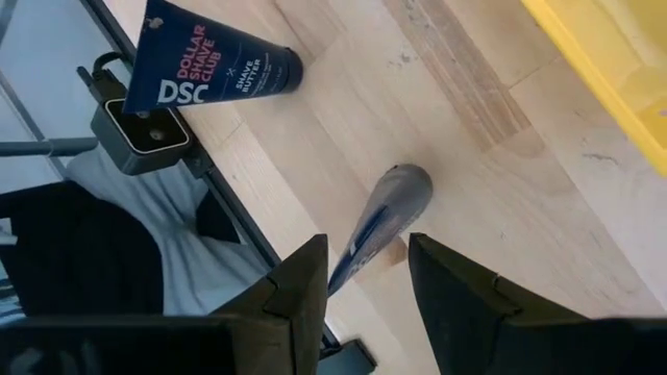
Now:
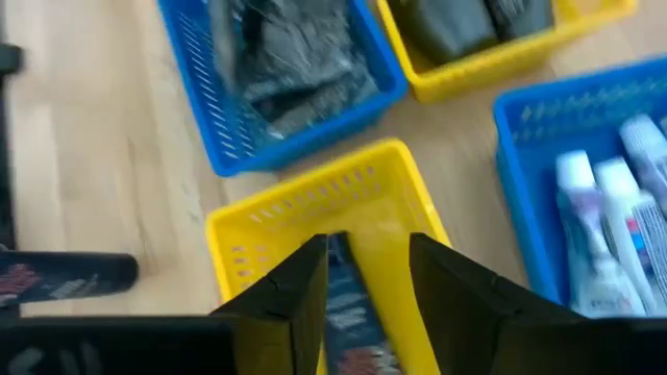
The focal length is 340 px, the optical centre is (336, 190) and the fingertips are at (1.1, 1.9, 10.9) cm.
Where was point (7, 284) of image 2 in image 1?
[195, 66]
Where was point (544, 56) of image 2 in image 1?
out of view
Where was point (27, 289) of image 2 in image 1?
[212, 76]
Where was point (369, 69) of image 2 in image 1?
out of view
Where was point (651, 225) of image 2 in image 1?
out of view
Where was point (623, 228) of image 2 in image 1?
out of view
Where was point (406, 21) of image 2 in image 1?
out of view
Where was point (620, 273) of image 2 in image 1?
out of view
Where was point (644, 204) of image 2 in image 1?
out of view
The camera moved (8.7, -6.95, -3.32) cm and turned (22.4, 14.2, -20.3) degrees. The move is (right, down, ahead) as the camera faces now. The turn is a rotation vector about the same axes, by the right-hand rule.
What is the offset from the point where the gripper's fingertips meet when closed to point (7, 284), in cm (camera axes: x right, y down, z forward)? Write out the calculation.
In image 1: (195, 66)
Lens distortion: small
With the camera's turn undone = (195, 66) rotated by (-22.4, -14.2, 20.3) degrees = (136, 139)
Disparity in y = 139 - 284 = -145 px
Pixels from centre = 139 - 190 = -51 px
Depth = (focal length × move down - pixels from centre × move ahead) / disparity = (340 × (-6.95) - (-51) × (-3.32)) / (-145) = (-2363 - 169.32) / (-145) = -2532.32 / (-145) = 17.5 cm
Right of the camera ≈ -17.1 cm
Down from the camera ≈ 4.9 cm
Offset = (right, down, depth) - fingertips = (-17.1, 4.9, 17.5) - (1.1, 1.9, 10.9) = (-18.2, 3.0, 6.6) cm
Between the fingers? no
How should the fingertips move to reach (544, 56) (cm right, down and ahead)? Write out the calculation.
In image 1: out of view, so can't triangulate
Depth ≈ 19.8 cm
Right of the camera ≈ 12.3 cm
Down from the camera ≈ -7.9 cm
Offset = (right, down, depth) - fingertips = (12.3, -7.9, 19.8) - (1.1, 1.9, 10.9) = (11.2, -9.8, 8.9) cm
Between the fingers? no
